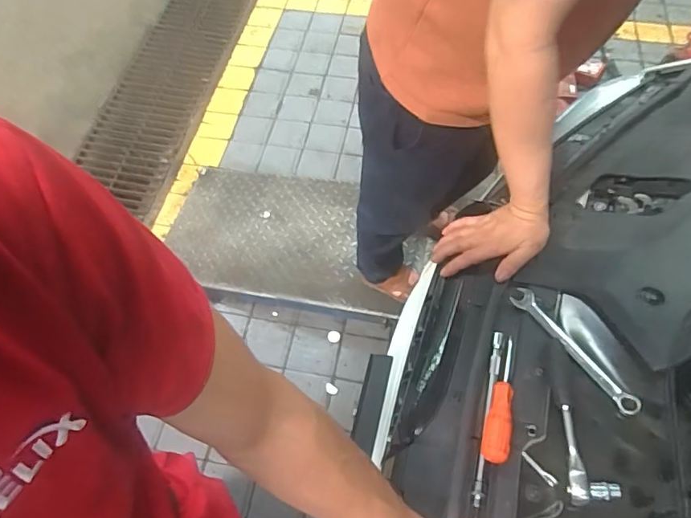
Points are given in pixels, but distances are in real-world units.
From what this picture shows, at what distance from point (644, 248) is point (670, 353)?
0.158 m

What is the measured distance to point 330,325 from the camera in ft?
5.371

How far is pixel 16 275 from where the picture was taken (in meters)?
0.215

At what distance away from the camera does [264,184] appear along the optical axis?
1873mm

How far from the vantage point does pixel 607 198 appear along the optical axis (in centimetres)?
82.5

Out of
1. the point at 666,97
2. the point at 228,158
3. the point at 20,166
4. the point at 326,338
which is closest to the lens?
the point at 20,166

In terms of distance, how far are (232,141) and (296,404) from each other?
1.815m

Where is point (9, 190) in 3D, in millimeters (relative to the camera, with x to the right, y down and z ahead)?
(-143, -29, 213)

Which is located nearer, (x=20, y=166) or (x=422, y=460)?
(x=20, y=166)

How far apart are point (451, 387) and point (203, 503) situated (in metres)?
0.334

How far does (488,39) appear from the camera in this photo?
0.614m

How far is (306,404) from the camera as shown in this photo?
0.427 meters

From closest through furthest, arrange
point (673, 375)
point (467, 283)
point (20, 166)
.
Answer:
point (20, 166) < point (673, 375) < point (467, 283)

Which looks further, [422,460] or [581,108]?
[581,108]

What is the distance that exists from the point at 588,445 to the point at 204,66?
238.9 cm

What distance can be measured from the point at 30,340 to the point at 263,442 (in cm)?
23.7

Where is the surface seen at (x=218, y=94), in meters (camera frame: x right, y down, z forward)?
(-0.568, -0.737, 2.273)

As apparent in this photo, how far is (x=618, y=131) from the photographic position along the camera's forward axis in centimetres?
87.7

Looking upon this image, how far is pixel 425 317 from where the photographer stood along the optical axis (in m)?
0.780

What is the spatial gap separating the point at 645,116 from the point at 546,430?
1.931ft

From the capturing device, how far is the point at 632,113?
882 mm

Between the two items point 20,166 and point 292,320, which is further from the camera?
point 292,320

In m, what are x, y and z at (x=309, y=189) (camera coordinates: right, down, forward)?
(-0.129, -0.251, 1.824)
